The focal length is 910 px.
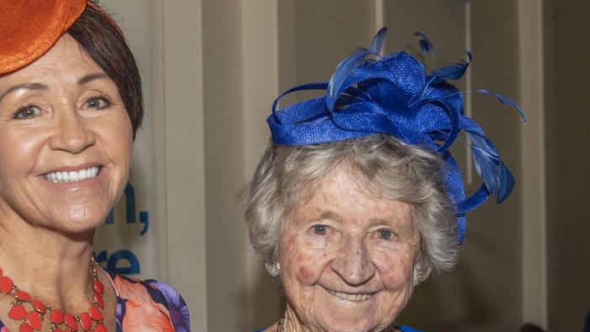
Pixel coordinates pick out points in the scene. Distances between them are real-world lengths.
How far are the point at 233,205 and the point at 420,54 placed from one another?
1400mm

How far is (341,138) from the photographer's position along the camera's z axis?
150cm

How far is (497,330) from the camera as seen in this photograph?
4.80 m

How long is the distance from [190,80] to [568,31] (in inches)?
158

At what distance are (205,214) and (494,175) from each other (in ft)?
4.67

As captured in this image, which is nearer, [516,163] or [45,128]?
[45,128]

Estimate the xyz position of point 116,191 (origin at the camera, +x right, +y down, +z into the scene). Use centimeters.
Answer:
(-30, 4, 151)

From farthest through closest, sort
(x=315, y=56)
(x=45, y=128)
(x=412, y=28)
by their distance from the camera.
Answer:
(x=412, y=28) → (x=315, y=56) → (x=45, y=128)

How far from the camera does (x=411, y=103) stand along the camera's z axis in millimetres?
1511

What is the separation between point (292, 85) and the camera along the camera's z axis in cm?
312

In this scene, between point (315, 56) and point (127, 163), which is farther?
point (315, 56)

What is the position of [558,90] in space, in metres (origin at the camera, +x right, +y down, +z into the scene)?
(1.67, -0.48, 5.95)

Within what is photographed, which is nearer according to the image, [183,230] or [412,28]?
[183,230]

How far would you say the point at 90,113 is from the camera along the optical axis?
148 cm

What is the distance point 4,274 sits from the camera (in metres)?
1.49

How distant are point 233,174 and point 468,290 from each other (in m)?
1.84

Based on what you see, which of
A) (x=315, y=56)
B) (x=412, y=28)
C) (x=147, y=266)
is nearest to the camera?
(x=147, y=266)

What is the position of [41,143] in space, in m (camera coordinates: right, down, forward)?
(-0.40, -0.04, 1.42)

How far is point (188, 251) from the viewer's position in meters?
2.84

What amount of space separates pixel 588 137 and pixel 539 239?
1.69 meters

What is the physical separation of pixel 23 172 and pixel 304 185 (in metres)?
0.45

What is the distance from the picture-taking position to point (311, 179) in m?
1.49

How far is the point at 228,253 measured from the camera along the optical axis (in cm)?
301
